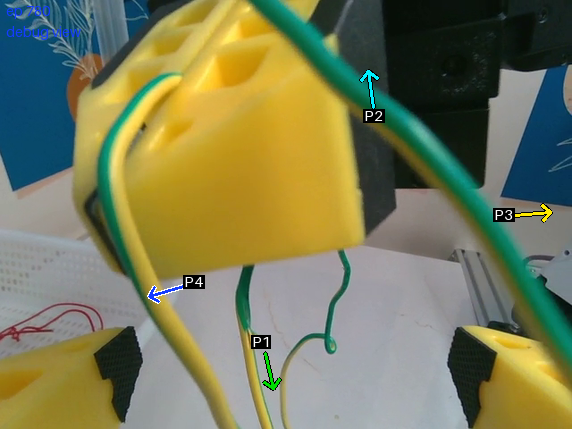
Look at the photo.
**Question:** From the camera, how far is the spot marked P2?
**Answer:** 6.1 cm

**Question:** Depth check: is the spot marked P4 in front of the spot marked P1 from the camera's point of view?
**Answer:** yes

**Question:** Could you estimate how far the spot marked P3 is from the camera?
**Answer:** 63.4 cm

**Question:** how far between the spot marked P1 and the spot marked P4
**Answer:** 41.6 cm

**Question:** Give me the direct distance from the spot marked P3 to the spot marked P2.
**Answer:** 74.0 cm

